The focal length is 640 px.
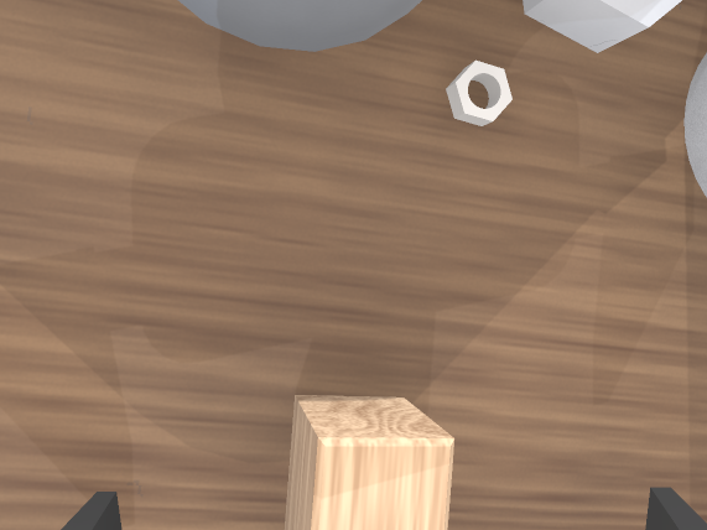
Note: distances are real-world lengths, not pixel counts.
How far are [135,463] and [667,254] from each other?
5.60 inches

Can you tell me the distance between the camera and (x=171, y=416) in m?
0.143

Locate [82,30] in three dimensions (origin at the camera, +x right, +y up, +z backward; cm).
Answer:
(-5.8, 5.0, -13.7)

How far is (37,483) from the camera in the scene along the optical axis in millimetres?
138

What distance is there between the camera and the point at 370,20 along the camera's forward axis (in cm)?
13.4

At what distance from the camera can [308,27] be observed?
0.131 metres

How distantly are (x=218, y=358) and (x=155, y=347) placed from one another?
0.014 m

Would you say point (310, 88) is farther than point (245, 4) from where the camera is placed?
Yes

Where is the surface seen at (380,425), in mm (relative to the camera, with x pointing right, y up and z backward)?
(5, -32, -126)

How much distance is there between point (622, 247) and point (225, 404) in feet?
0.353

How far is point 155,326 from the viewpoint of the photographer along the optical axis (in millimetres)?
142

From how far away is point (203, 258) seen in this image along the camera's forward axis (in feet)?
0.471

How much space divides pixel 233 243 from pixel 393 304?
4.0 cm

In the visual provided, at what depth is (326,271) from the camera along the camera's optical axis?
0.491ft

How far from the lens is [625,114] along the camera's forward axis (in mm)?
165

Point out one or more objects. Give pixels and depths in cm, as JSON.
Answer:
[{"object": "block", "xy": [367, 477], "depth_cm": 11.6}, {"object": "nut", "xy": [493, 88], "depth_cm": 15.3}]
